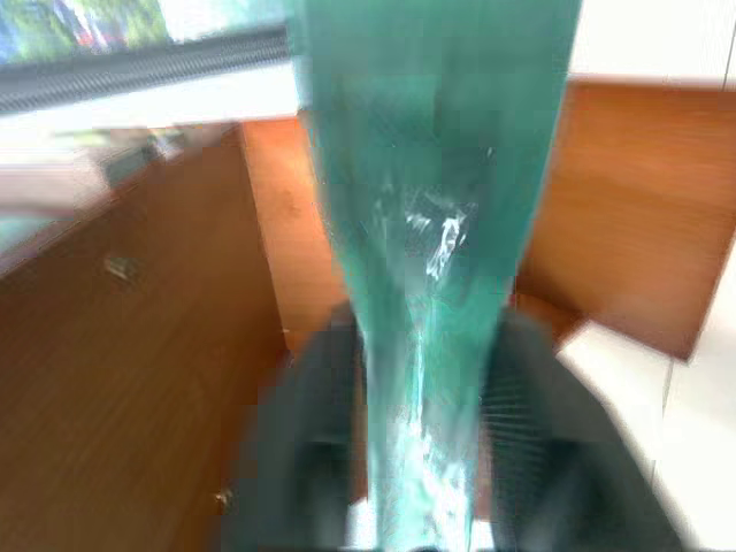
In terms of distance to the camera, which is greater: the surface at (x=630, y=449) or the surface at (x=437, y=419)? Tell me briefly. Looks like the surface at (x=437, y=419).
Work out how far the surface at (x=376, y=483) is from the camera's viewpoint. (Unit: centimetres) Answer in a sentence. I'd estimate 10.1 centimeters.
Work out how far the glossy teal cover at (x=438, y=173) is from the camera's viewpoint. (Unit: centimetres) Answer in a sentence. It's about 6.7 centimeters away.
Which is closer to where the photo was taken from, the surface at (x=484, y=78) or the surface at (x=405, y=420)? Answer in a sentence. The surface at (x=484, y=78) is nearer the lens.
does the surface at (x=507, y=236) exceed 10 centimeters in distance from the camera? No
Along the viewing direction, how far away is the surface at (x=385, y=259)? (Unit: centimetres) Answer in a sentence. The depth is 7.3 centimeters.
